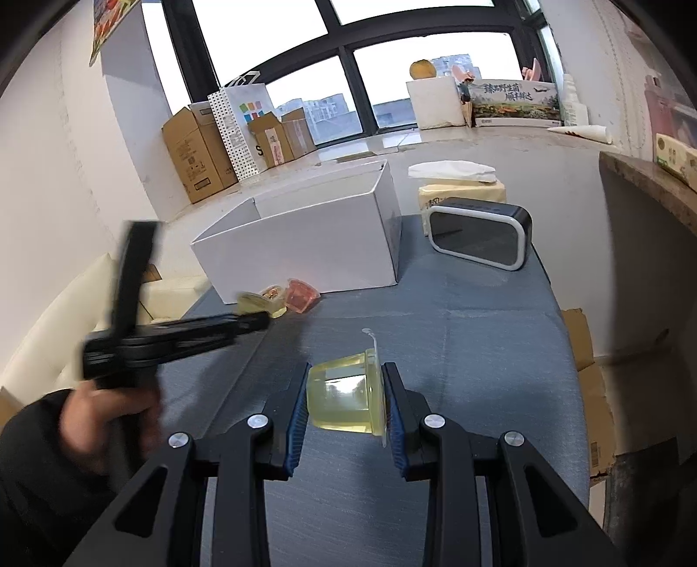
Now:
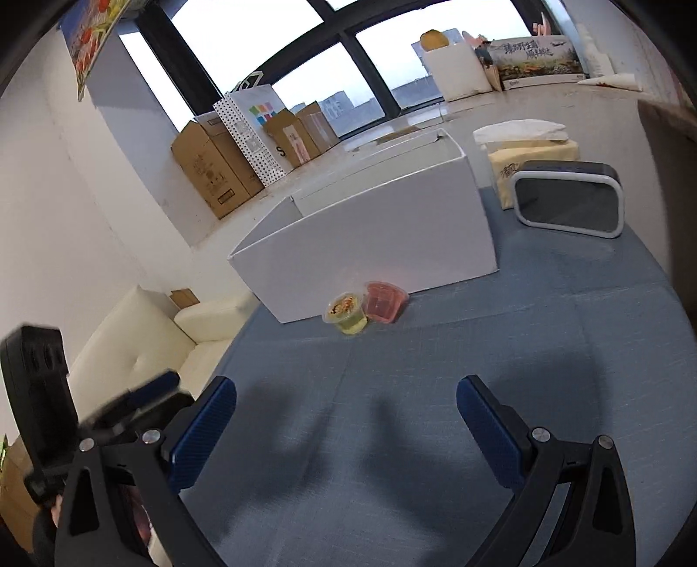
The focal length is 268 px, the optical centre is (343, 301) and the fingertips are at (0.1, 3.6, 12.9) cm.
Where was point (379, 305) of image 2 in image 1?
[294, 298]
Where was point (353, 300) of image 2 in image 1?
[277, 291]
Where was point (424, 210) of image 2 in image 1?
[338, 229]
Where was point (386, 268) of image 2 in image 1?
[309, 268]
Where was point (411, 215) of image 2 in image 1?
[328, 231]
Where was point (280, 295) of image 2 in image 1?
[227, 281]
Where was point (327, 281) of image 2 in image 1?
[265, 274]
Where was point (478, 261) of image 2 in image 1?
[379, 274]
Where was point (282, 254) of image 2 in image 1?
[232, 247]
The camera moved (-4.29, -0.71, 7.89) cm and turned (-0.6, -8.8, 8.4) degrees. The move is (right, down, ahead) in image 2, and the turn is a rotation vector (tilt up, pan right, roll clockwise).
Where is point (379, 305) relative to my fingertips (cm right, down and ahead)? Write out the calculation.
In image 1: (294, 298)
Lens distortion: small
Without the rotation = (294, 298) rotated by (0.6, 8.8, -8.4) degrees = (335, 299)
Parallax in x = 335 - 379 = -44 px
Pixels from centre = 335 - 343 = -8 px
Depth = (focal length · move right - pixels from centre · move ahead) / parallax = (268 · (-4.29) - (-8) · 7.89) / (-44) = (-1149.72 - (-63.12)) / (-44) = -1086.6 / (-44) = 24.7 cm
Right of the camera = (x - centre x) · depth / focal length = (379 - 343) · 24.7 / 268 = 3.3 cm
Down from the camera = (y - centre y) · depth / focal length = (305 - 301) · 24.7 / 268 = 0.4 cm
Offset = (right, down, depth) - fingertips = (3.3, 0.4, 24.7) - (0.1, 3.6, 12.9) = (3.2, -3.2, 11.8) cm
Is that point where the fingertips would close? no
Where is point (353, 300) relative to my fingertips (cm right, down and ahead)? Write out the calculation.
In image 1: (277, 291)
Lens distortion: small
Without the rotation = (277, 291) rotated by (0.6, 8.8, -8.4) degrees = (318, 295)
Parallax in x = 318 - 353 = -35 px
Pixels from centre = 318 - 343 = -25 px
Depth = (focal length · move right - pixels from centre · move ahead) / parallax = (268 · (-4.29) - (-25) · 7.89) / (-35) = (-1149.72 - (-197.25)) / (-35) = -952.47 / (-35) = 27.2 cm
Right of the camera = (x - centre x) · depth / focal length = (353 - 343) · 27.2 / 268 = 1.0 cm
Down from the camera = (y - centre y) · depth / focal length = (300 - 301) · 27.2 / 268 = -0.1 cm
Offset = (right, down, depth) - fingertips = (1.0, -0.1, 27.2) - (0.1, 3.6, 12.9) = (0.9, -3.7, 14.3) cm
Is that point where the fingertips would close? no
